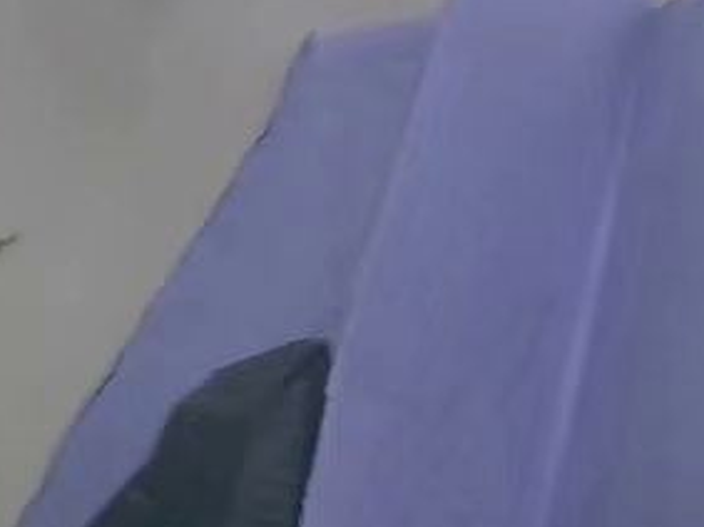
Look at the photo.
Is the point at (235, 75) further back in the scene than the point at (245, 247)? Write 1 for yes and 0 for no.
1
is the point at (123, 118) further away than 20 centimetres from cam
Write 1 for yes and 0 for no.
0
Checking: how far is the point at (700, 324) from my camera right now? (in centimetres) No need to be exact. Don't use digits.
nine centimetres
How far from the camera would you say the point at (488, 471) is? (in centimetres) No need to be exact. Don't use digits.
nine centimetres
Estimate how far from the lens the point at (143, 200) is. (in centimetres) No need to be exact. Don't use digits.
thirteen centimetres
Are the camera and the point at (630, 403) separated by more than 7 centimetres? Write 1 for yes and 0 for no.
1
